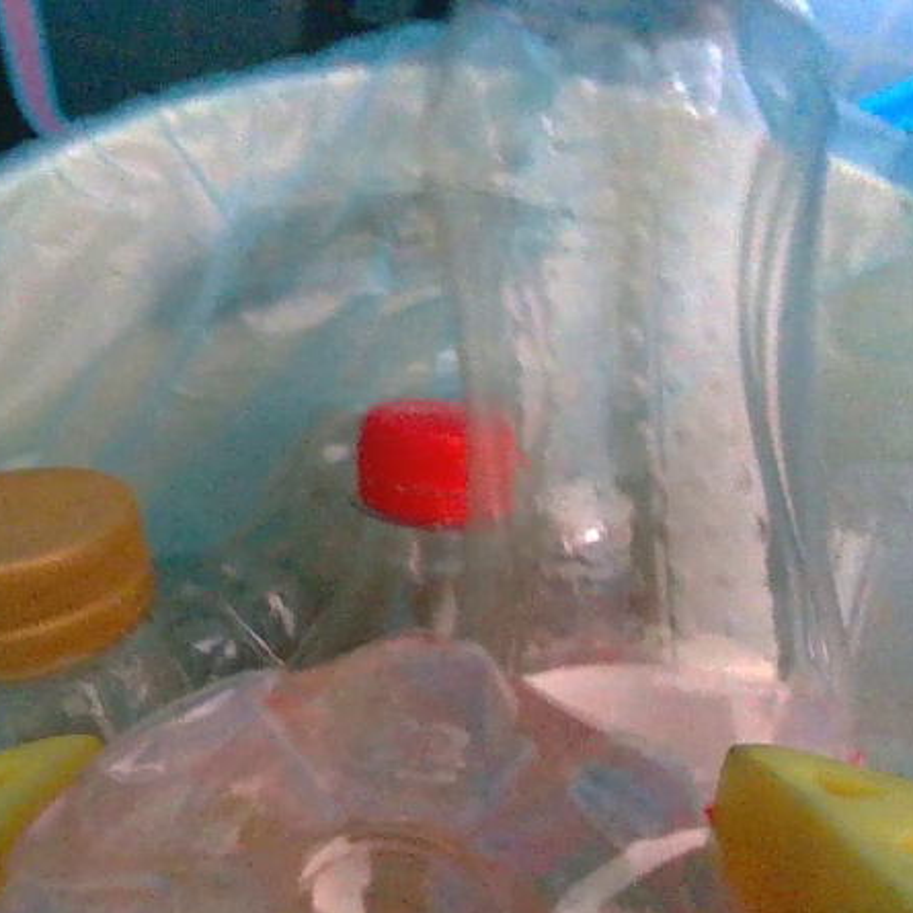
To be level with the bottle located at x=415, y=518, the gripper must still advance 62 millimetres.
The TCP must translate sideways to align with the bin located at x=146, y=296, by 50 millimetres to the left.
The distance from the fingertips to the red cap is 66 millimetres.
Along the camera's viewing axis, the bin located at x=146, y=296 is 149 millimetres out.
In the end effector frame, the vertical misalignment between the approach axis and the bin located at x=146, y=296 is 38 millimetres up.
